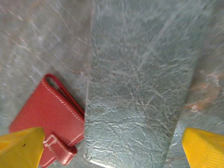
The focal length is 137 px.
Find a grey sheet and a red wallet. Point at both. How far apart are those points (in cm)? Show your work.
Grey sheet: at (136, 105), depth ≈ 9.4 cm
Red wallet: at (49, 112), depth ≈ 15.0 cm
Difference across the image ≈ 8.9 cm
Depth difference = 15.0 - 9.4 = 5.6 cm
Straight-line distance = √(difference across the image² + depth difference²) = √(8.9² + 5.6²) = 10.5 cm
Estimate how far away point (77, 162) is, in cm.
17.0
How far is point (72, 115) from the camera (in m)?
0.141
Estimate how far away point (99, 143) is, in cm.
11.3
